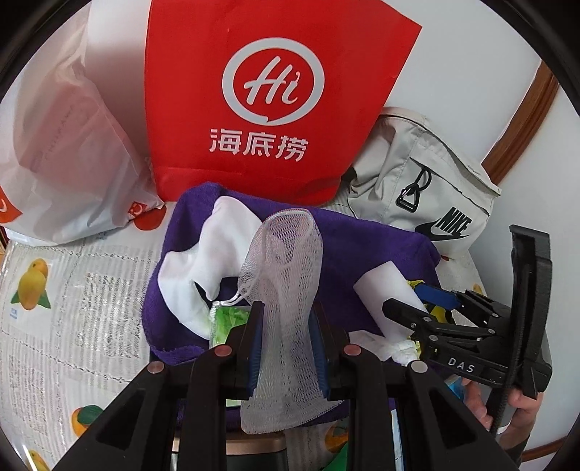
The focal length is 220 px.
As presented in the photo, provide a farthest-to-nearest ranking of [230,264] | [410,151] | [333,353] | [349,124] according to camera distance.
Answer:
1. [410,151]
2. [349,124]
3. [230,264]
4. [333,353]

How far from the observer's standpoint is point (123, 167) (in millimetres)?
173

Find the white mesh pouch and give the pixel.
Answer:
(286, 290)

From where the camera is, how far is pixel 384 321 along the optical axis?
0.205 metres

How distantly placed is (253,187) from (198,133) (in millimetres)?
89

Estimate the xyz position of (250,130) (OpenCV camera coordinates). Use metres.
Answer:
(-0.033, -0.113, 0.183)

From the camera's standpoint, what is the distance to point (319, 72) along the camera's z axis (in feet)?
0.459

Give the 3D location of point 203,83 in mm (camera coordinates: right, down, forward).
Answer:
(-68, -138, 134)

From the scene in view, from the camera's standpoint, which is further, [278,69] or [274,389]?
[278,69]

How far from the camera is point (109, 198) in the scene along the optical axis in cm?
16.9

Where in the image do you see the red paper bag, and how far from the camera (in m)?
(276,98), 0.158 m

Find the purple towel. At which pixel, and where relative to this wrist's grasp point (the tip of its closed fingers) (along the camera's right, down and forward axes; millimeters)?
[363,250], offset (100, -36, 149)

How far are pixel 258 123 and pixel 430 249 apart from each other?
287 millimetres

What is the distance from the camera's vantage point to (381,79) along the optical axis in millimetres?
148

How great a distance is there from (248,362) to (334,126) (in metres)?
0.211

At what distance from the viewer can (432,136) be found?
0.207m

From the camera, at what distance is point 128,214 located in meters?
0.204

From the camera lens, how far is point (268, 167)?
224 mm

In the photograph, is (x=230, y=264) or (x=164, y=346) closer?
(x=164, y=346)
